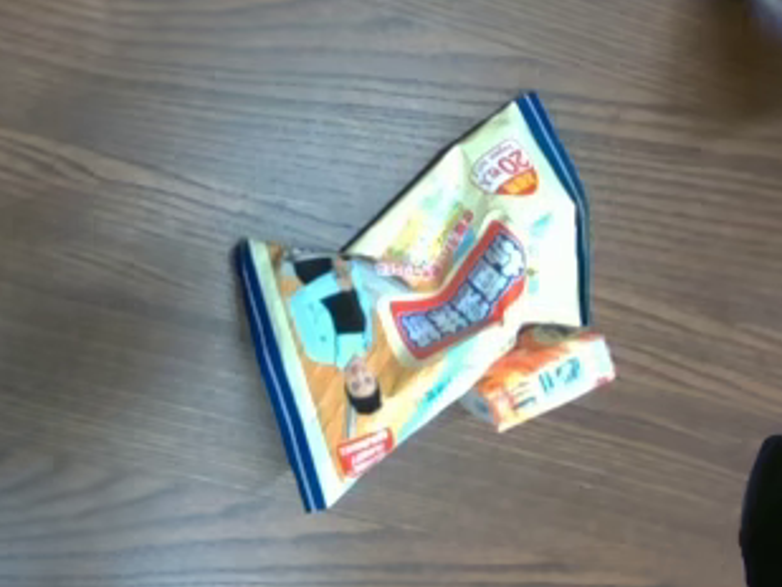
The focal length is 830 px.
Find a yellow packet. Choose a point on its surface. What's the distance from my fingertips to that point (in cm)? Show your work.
Where the fingertips would meet: pixel (292, 482), depth ≈ 9.5 cm
Yellow packet: pixel (383, 330), depth ≈ 41.4 cm
Forward = object depth - fingertip depth = 41.4 - 9.5 = 31.9 cm
Right of the fingertips ≈ 4.2 cm
Down from the fingertips ≈ 3.6 cm
Distance = √(forward² + right² + down²) = √(31.9² + 4.2² + 3.6²) = 32.4 cm
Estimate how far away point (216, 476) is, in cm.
44.8
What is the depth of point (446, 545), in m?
0.468
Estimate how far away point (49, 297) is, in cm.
43.7
